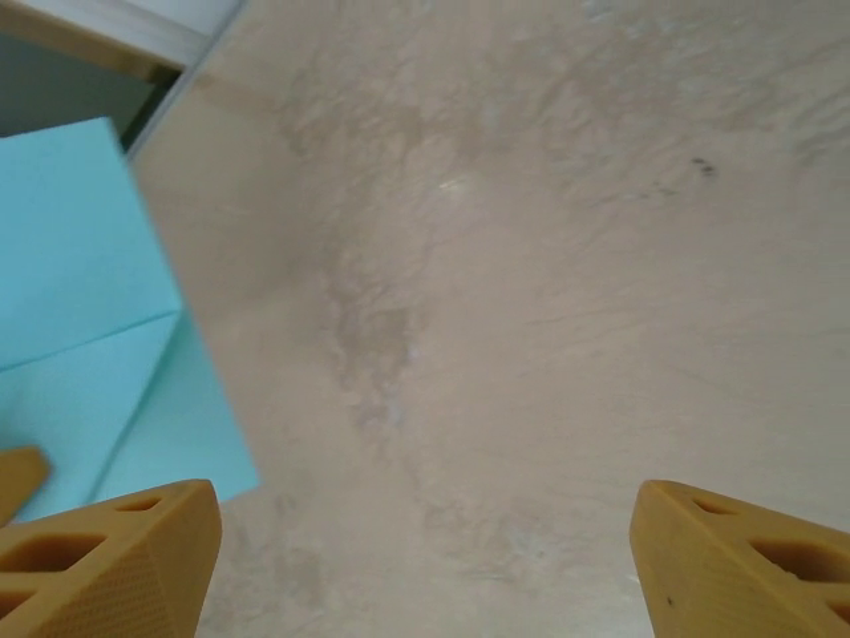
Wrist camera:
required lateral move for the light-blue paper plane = left
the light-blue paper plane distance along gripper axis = 5.2 inches
